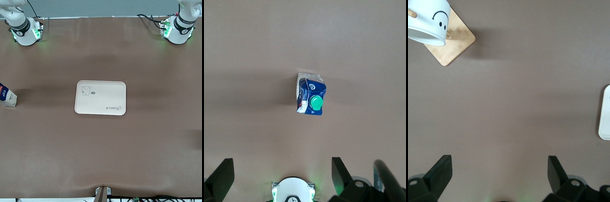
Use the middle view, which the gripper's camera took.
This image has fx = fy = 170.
Centering the tool tip on the milk at (310, 94) calls for a sideways translation of 5.4 cm right.
Looking through the wrist camera, the vertical separation between the gripper's forward line and the milk at (310, 94) is 4.5 cm up.
Along the tool axis, the milk at (310, 94) sits beyond the tool tip by 25.2 cm.
